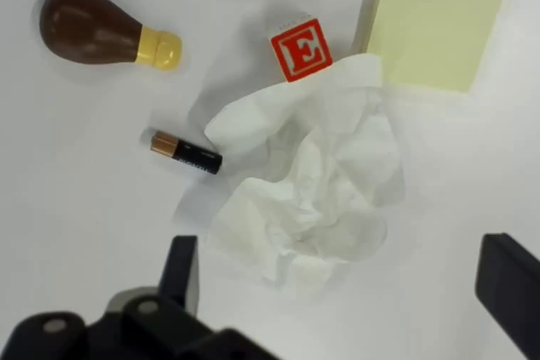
**Question:** In terms of real-world dimensions, which object is larger, the tissue or the letter block at pixel (301, 51)?
**Answer:** tissue

**Question:** Seen from the wrist camera, is moving the tissue toward the battery a move to the right or to the left?
**Answer:** left

**Question:** If the robot picked up the battery, which horizontal direction would it need to carry it to reach the letter block at pixel (301, 51)?
**Answer:** right

**Question:** To reach the letter block at pixel (301, 51), which vertical direction in the picture must the battery travel?
**Answer:** up

**Question:** The letter block at pixel (301, 51) remains still. In the picture, must the tissue travel down or up to get to it?
**Answer:** up

